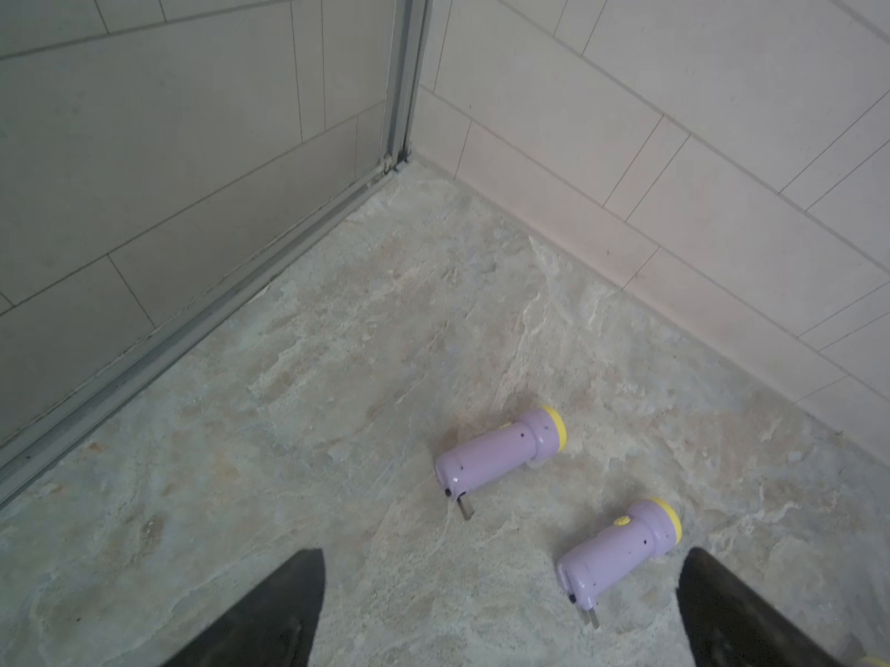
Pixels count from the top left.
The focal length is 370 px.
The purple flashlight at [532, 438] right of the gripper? Yep
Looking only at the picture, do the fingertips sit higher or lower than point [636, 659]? In the picture, the fingertips appear higher than point [636, 659].
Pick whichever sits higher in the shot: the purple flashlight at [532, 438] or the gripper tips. The purple flashlight at [532, 438] is higher in the shot.
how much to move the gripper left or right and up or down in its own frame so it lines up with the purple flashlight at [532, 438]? The gripper should go 1.1 inches to the right and 5.1 inches down.
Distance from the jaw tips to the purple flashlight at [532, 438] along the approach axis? 8.0 inches in the pointing direction.
